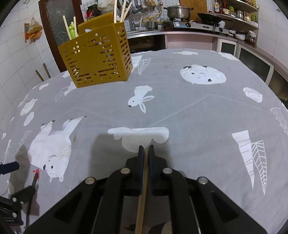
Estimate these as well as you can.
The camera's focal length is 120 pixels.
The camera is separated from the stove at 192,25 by 75 cm.
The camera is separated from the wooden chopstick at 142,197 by 9 cm.
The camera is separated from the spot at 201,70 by 23 cm.
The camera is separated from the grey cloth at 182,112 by 16 cm.
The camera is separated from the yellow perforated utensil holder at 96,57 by 20 cm.
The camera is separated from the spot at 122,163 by 12 cm.
